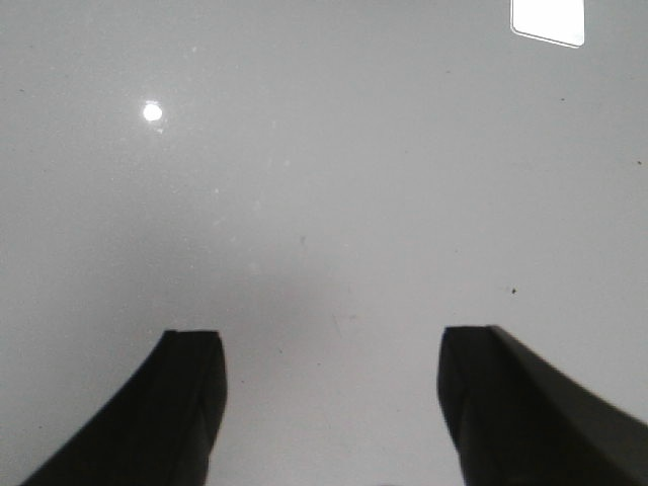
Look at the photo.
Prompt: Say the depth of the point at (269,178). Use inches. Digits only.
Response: 13.6

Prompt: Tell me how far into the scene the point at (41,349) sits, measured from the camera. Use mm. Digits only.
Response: 289

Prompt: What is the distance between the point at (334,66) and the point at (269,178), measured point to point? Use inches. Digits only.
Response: 4.3

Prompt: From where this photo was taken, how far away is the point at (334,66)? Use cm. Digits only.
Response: 38.5

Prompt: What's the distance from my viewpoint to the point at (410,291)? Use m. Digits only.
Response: 0.334

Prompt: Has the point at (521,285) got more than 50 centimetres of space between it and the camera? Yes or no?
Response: no

